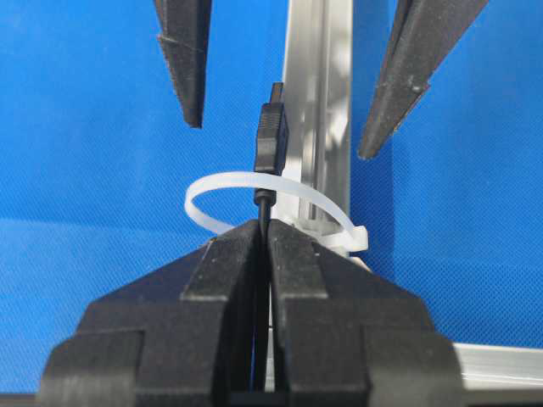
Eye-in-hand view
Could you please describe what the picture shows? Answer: The picture shows dark gripper parts above a blue surface, with a curved translucent white strand and pale, metallic-looking bars among them.
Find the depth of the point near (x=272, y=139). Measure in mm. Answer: 173
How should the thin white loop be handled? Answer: Grip it gently and avoid sharp bends
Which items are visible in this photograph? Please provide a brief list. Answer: Dark gripper parts, white loop, pale metallic bars, blue surface
